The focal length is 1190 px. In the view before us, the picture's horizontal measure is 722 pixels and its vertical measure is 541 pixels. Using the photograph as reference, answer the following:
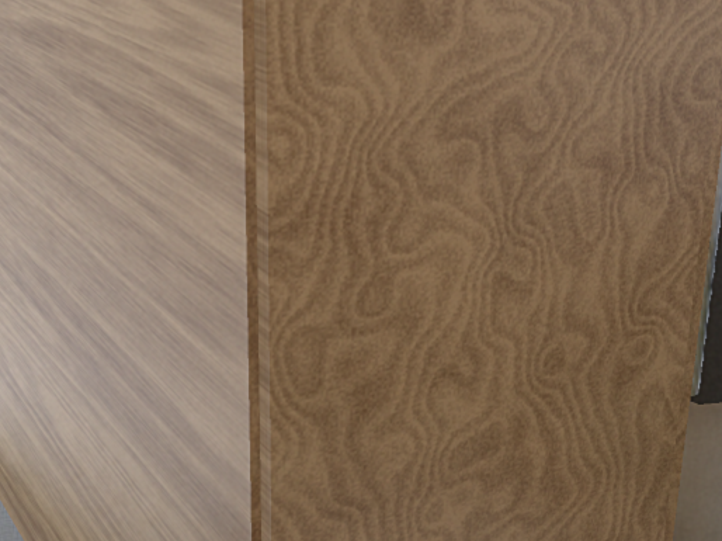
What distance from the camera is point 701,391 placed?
0.557m

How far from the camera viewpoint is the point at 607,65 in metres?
0.384

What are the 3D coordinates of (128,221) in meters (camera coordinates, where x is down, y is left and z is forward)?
(-0.018, 0.083, 0.426)

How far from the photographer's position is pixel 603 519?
0.459 m

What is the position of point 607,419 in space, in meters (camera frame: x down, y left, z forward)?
(0.055, -0.091, 0.441)

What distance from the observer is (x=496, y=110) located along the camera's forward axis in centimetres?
36.6

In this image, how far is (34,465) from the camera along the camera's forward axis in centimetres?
61.8

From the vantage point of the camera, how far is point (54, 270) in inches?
20.53

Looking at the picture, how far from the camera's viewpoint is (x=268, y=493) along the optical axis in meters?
0.370

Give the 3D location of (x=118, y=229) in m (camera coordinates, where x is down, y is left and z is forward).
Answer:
(-0.015, 0.089, 0.437)

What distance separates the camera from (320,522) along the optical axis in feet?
1.257

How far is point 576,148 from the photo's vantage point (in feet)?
1.275
